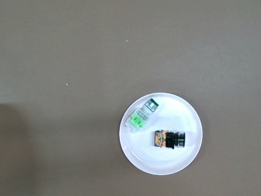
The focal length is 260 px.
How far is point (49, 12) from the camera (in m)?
0.57
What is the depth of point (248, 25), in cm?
56.0
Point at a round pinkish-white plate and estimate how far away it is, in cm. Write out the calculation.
Location: (160, 157)
Edges: (119, 133), (203, 133)
Size in the image = 203 - 119 = 84 px
Physical size: about 18.8 cm
Depth = focal length * physical size / size in the image = 260 * 18.8 / 84 = 58.2 cm
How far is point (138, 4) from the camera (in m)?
0.56
